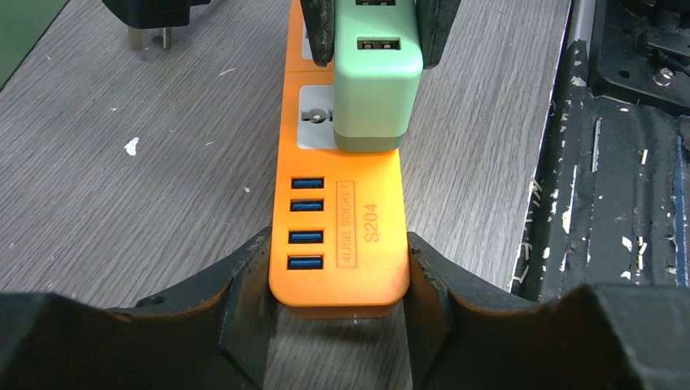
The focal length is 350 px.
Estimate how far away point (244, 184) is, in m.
0.167
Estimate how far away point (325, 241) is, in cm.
12.3
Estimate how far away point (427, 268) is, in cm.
10.0
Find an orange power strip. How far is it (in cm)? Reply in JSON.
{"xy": [338, 274], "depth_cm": 11.9}
